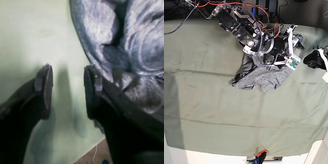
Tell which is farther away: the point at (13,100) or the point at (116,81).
My answer is the point at (116,81).

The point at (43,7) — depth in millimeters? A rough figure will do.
Depth: 142 millimeters.

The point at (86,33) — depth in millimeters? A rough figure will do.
138 millimeters from the camera.

